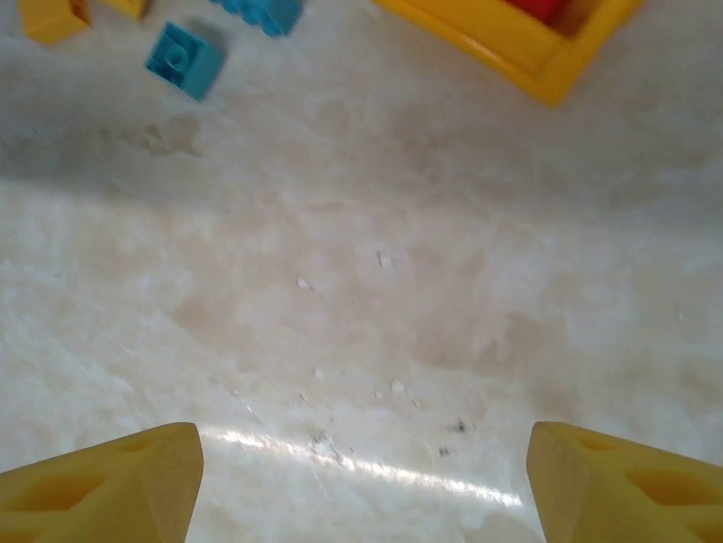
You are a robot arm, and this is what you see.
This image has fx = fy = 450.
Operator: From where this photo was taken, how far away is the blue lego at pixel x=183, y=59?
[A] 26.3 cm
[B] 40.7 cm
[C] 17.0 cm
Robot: A
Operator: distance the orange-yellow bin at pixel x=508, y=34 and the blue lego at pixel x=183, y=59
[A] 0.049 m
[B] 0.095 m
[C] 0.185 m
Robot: C
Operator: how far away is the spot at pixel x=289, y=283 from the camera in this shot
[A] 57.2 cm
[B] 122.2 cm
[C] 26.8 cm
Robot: C
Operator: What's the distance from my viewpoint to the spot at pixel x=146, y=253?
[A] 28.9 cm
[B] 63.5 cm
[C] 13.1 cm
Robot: A
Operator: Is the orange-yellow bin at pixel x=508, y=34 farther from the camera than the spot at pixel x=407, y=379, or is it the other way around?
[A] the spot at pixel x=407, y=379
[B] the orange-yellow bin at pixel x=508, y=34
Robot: A
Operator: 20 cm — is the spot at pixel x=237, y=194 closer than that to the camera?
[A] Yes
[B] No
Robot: B
